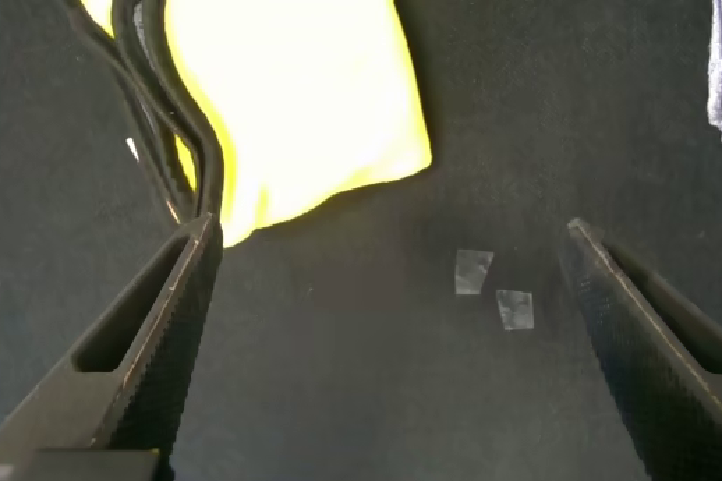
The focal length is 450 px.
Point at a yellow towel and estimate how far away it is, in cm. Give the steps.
Pixel: (303, 113)
Opposite edges: (209, 120), (412, 64)
Size in the image = sqrt((412 - 209)^2 + (120 - 64)^2) = 211 px
Real size ≈ 9.9 cm
Depth = focal length * real size / size in the image = 450 * 9.9 / 211 = 21.1 cm
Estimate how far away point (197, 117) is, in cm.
21.0
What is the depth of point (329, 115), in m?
0.210
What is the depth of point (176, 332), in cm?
9.0
